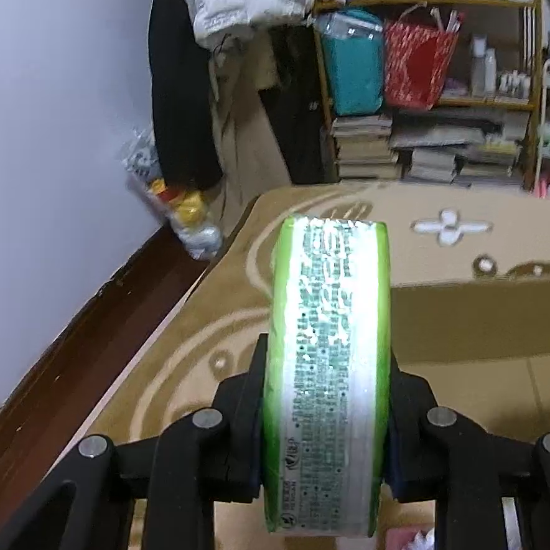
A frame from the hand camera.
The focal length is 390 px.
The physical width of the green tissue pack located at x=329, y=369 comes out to 3 centimetres.
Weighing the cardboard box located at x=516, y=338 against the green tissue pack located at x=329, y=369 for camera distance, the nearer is the green tissue pack.
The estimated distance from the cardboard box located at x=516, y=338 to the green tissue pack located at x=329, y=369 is 31 centimetres.
